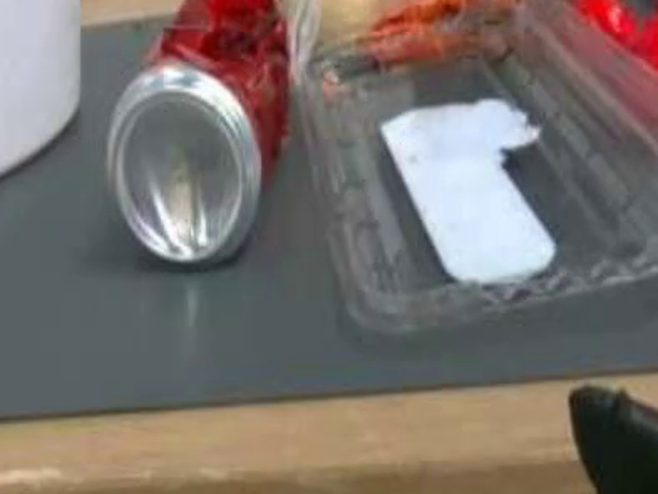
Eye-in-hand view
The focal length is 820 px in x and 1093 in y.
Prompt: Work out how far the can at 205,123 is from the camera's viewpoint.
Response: 0.281 m, roughly.

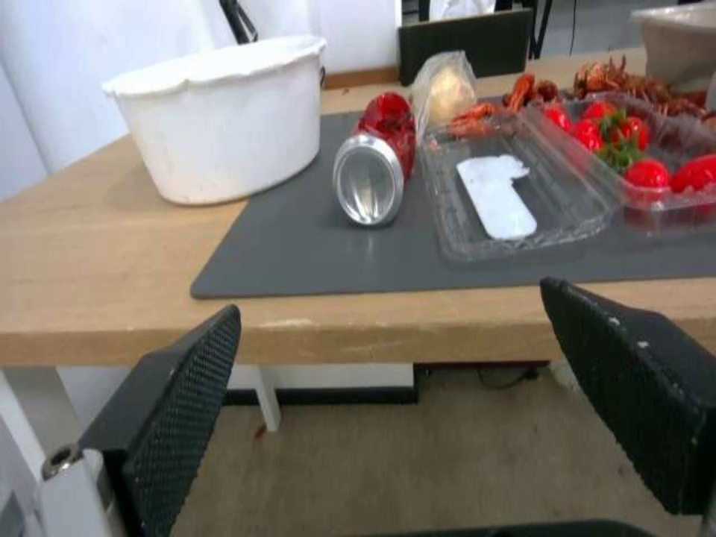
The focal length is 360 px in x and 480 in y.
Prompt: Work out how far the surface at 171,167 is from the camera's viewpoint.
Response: 0.352 m, roughly.

